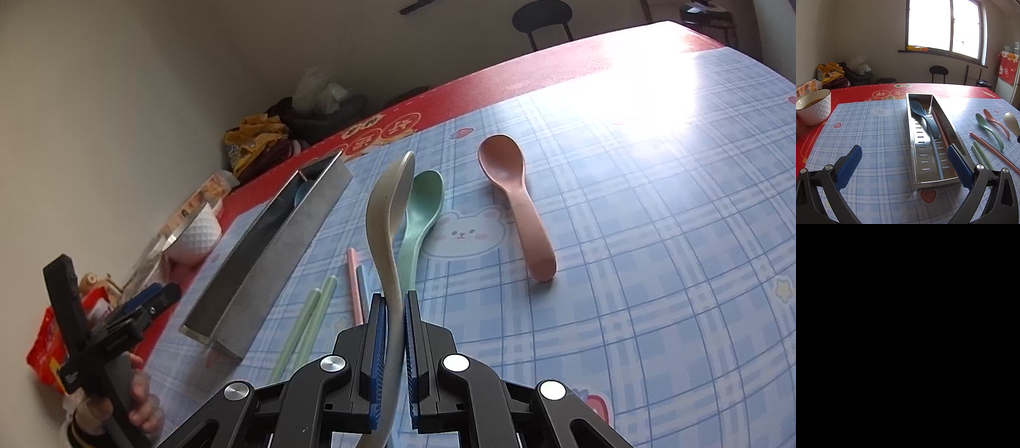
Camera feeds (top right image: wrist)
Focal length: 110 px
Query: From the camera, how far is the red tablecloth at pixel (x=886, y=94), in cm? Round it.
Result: The estimated depth of the red tablecloth at pixel (x=886, y=94) from the camera is 43 cm.
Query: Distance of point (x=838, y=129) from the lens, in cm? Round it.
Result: Point (x=838, y=129) is at a depth of 23 cm.
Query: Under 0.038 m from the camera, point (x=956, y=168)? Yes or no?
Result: no
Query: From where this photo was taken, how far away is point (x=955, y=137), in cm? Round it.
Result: The estimated depth of point (x=955, y=137) from the camera is 19 cm.
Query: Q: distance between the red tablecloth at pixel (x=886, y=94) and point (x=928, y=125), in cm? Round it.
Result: The red tablecloth at pixel (x=886, y=94) and point (x=928, y=125) are 25 cm apart.
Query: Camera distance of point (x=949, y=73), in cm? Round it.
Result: The distance from the camera to point (x=949, y=73) is 133 cm.
